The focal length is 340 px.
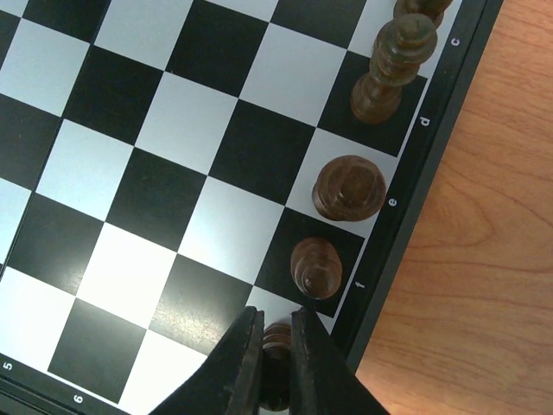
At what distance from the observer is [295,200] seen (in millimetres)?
126

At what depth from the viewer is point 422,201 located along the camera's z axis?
124 mm

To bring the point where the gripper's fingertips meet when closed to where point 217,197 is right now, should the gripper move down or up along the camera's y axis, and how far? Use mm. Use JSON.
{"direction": "up", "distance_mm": 37}

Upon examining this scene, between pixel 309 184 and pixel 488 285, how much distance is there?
0.09m

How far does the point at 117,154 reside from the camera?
13.2 centimetres

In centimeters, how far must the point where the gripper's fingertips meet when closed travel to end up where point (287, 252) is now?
3.5

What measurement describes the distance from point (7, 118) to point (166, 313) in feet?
0.33

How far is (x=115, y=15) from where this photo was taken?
13.3 cm

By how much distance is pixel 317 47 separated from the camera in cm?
12.7

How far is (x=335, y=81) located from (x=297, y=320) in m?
0.09

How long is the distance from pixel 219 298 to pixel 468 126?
12.2 centimetres

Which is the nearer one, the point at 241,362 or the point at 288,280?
the point at 241,362

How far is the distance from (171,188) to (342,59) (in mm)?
81

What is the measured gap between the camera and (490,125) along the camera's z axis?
0.14 meters

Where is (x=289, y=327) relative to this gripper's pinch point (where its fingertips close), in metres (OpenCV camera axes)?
(0.003, 0.009, 0.026)

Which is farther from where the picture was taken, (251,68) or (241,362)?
(251,68)

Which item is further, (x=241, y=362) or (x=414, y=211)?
(x=414, y=211)

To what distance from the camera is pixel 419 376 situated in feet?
0.45

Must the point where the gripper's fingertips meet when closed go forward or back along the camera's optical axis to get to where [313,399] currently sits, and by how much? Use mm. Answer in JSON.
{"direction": "back", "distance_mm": 42}

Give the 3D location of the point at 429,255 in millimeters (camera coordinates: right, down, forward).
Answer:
(63, 20, 138)

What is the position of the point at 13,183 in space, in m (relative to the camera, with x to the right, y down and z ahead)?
(-0.106, -0.009, 0.135)

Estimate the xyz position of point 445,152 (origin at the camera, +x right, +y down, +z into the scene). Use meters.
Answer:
(0.070, -0.022, 0.139)

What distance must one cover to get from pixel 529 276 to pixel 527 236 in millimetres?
16

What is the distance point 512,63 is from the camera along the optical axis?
138mm

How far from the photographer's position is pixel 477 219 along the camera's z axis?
0.450 ft
